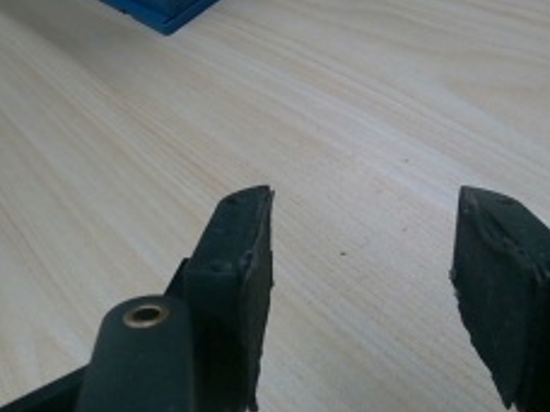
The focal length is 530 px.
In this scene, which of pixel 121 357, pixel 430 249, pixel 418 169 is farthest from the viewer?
pixel 418 169

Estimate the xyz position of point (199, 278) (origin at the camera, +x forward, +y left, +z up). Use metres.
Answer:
(0.074, 0.010, -0.010)

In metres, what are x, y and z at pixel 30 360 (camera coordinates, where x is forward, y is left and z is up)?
(0.186, 0.083, -0.052)

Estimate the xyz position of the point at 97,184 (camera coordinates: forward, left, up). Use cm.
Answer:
(23.1, 7.5, 0.9)

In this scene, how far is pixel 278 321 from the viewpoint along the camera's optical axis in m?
0.168

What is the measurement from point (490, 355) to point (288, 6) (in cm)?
23.6

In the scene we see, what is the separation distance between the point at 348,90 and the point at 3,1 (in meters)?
0.281

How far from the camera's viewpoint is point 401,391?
0.473 feet

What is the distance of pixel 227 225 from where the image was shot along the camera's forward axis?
0.087 m

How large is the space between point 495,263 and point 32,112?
0.262 m

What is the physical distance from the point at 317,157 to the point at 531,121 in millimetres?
82

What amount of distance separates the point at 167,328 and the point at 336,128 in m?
0.155

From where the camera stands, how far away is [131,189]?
0.223 metres

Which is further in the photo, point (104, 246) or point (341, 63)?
point (341, 63)

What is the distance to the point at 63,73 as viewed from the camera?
29.3cm

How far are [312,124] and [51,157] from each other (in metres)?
0.124

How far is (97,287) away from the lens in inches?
7.75

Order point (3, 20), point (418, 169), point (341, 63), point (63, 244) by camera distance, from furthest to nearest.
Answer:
point (3, 20) → point (341, 63) → point (63, 244) → point (418, 169)

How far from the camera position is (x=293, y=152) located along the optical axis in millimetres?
211

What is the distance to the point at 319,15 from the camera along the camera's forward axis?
0.264 m

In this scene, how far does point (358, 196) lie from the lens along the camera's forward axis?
0.618 feet

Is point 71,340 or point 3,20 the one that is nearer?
point 71,340

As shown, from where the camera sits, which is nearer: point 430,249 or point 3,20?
point 430,249
